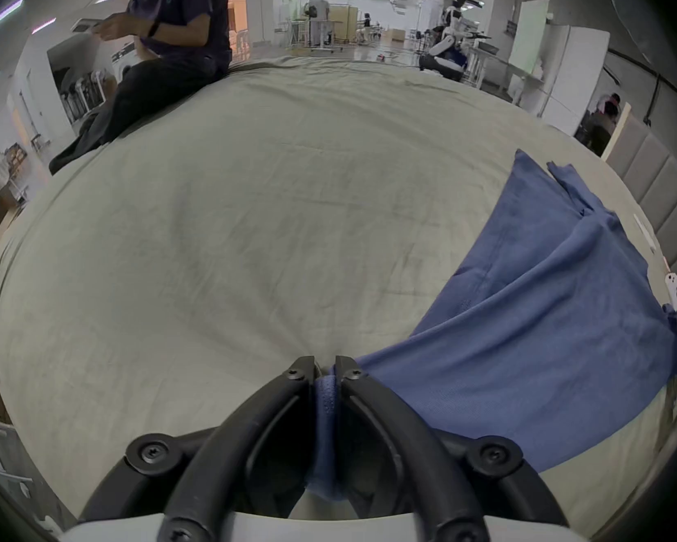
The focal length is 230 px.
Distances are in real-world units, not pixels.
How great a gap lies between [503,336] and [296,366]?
119 mm

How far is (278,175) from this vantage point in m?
0.188

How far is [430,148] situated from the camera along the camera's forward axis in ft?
0.774

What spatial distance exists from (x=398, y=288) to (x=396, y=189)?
0.310 ft

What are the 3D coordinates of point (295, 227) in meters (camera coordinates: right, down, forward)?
(-0.030, -0.030, 0.157)

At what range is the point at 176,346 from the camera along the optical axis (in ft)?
0.351

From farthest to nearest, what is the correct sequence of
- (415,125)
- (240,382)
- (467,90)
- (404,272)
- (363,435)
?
(467,90)
(415,125)
(404,272)
(240,382)
(363,435)

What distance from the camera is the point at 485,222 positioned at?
175 millimetres

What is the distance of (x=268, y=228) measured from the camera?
0.156 meters

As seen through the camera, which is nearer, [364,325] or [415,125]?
[364,325]

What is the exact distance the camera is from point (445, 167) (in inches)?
8.54

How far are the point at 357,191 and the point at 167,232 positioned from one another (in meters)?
0.157

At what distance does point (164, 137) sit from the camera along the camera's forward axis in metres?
0.241

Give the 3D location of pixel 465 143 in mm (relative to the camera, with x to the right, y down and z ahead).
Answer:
(179, -172, 261)

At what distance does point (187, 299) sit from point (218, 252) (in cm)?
3.8

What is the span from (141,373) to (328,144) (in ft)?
0.839

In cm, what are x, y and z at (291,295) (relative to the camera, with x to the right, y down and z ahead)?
(-2.7, 1.4, 13.0)

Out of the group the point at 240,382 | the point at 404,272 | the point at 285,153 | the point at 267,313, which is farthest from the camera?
the point at 285,153

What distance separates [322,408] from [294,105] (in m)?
0.371

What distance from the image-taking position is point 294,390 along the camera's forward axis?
3.11 inches

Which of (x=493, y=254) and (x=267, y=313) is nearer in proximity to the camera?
(x=267, y=313)

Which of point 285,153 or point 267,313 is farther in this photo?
point 285,153

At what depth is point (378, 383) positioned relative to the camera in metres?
0.083
